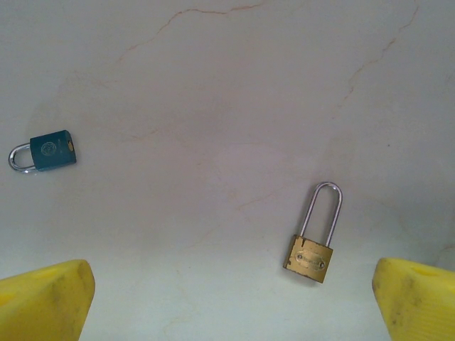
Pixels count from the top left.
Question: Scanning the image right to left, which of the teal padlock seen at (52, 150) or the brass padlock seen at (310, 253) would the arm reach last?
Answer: The teal padlock

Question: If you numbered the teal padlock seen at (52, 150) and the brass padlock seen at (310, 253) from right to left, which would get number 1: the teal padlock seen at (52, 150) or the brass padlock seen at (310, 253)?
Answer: The brass padlock

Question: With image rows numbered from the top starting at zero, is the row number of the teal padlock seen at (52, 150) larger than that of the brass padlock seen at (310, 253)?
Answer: No

